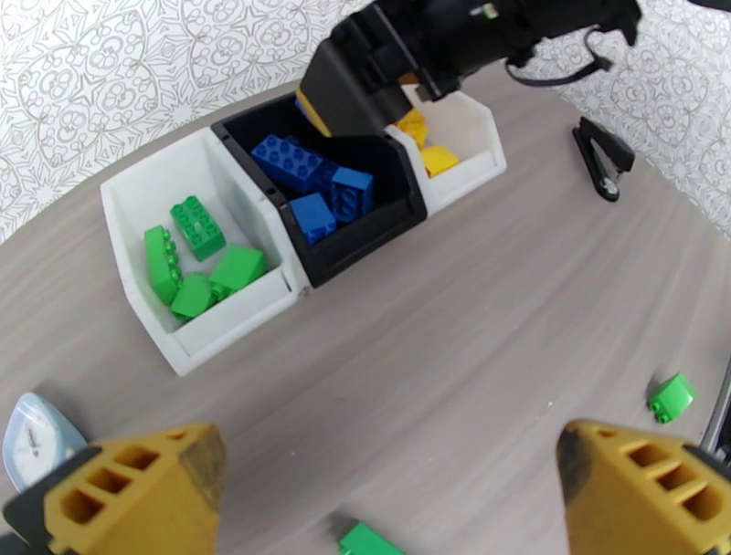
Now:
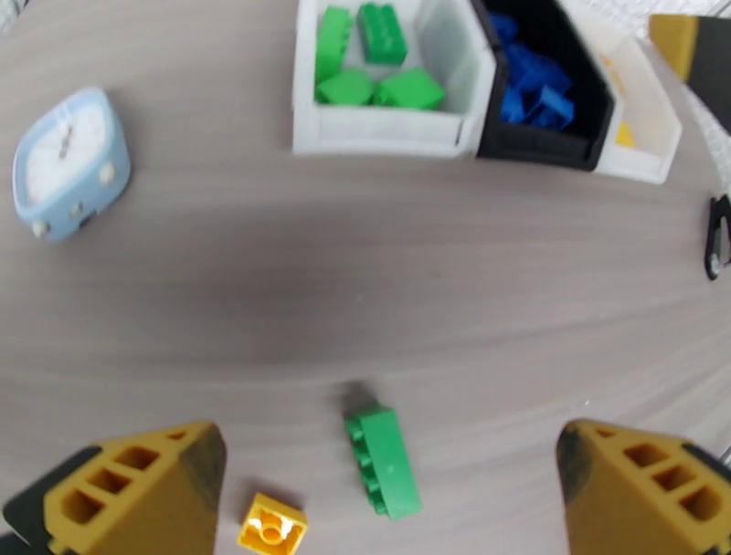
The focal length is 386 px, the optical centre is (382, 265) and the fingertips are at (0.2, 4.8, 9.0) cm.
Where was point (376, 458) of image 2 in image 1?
out of view
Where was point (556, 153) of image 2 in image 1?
[383, 230]
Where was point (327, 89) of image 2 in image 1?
[178, 308]
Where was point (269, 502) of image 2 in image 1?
out of view
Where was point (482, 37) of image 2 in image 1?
[257, 188]
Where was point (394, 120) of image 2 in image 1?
[231, 306]
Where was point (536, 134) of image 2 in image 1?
[352, 229]
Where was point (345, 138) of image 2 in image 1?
[205, 344]
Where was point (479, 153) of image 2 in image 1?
[313, 284]
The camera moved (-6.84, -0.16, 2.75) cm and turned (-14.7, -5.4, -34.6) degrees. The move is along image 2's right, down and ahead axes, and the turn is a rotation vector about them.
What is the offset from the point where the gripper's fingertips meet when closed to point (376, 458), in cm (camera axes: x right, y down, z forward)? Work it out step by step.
In image 1: out of view, so can't triangulate
Depth ≈ 17.8 cm
Right of the camera ≈ -0.4 cm
Down from the camera ≈ 10.0 cm
From the fingertips = (right, down, depth) − fingertips = (-0.4, 10.0, 17.8) − (0.2, 4.8, 9.0) = (-0.6, 5.2, 8.8) cm
Is that point where the fingertips would close? no
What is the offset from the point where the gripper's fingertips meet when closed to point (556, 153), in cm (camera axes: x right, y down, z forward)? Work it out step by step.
In image 1: (383, 230)
Lens distortion: too large to triangulate
Depth ≈ 26.1 cm
Right of the camera ≈ 13.3 cm
Down from the camera ≈ -8.5 cm
From the fingertips = (right, down, depth) − fingertips = (13.3, -8.5, 26.1) − (0.2, 4.8, 9.0) = (13.1, -13.3, 17.1) cm
Is that point where the fingertips would close? no
